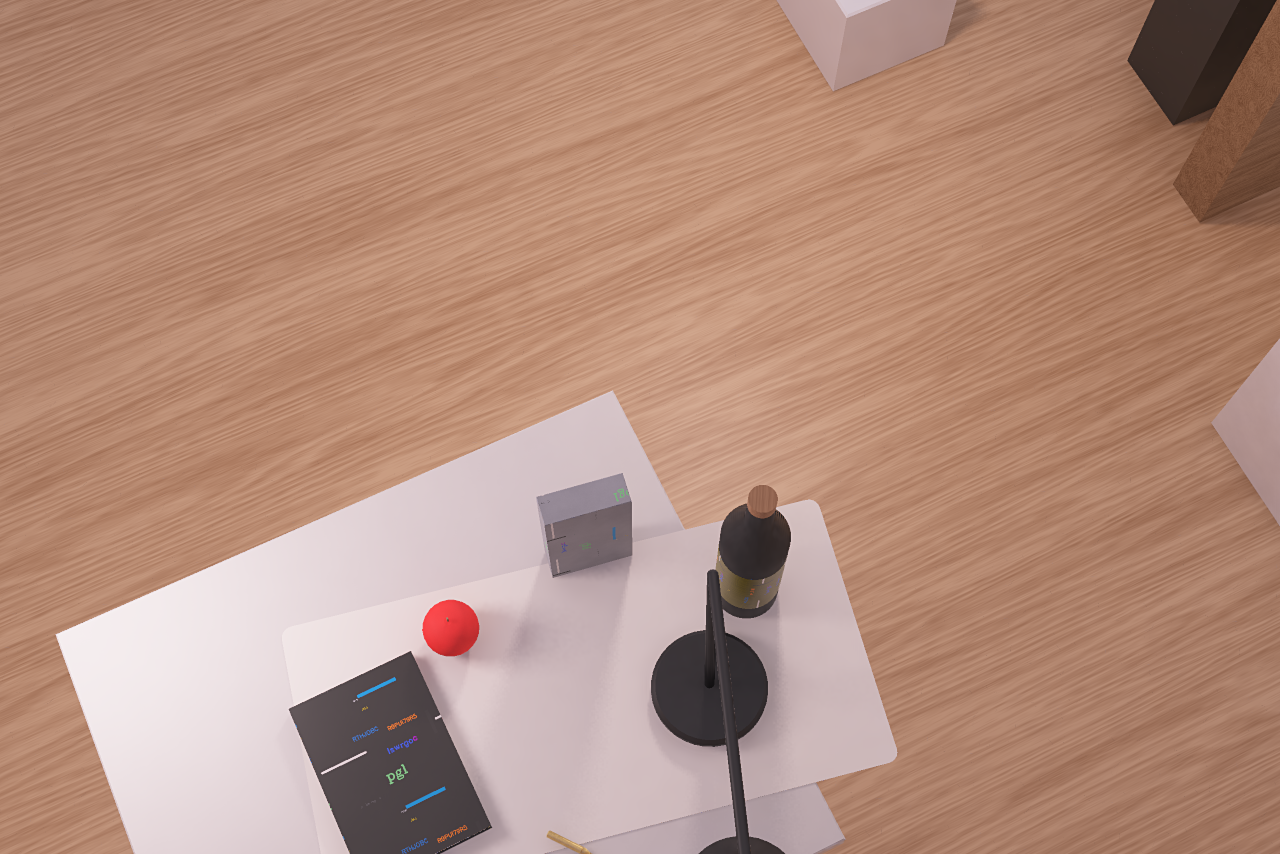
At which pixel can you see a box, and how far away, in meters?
[586, 524], 1.834 meters

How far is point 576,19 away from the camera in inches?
126.73

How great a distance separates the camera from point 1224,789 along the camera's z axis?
104.45 inches

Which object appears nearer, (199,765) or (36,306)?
(199,765)

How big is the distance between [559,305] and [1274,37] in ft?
4.114

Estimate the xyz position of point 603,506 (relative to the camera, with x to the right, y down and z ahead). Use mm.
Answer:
(-39, 86, 1808)

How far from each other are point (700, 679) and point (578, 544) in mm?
208

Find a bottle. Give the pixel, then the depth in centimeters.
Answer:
[752,554], 176.4 centimeters

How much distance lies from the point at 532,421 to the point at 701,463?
11.86 inches

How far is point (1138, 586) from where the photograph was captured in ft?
9.127

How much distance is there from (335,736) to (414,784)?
0.106 meters

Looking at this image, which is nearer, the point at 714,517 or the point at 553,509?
the point at 553,509

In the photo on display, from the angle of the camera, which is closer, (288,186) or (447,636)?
(447,636)

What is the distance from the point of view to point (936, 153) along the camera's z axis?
3104 mm

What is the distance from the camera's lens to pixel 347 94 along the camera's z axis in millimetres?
3153

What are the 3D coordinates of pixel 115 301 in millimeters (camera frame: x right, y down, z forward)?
(-934, -224, 2986)

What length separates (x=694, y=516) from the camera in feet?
9.283

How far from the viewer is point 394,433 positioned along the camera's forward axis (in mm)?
2888

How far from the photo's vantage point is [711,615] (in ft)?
5.807
